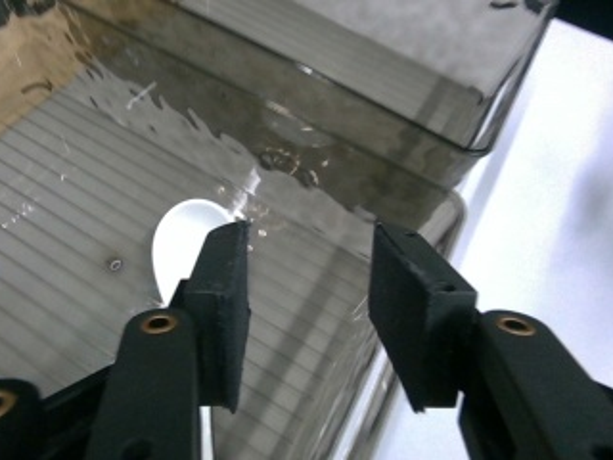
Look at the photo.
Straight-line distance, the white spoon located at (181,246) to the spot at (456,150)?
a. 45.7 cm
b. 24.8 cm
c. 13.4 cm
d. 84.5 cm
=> c.
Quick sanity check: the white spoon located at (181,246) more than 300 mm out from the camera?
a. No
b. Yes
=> a.
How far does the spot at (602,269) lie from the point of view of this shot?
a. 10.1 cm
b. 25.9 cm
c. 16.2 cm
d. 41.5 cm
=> b.
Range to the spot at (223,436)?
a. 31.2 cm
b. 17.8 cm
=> b.
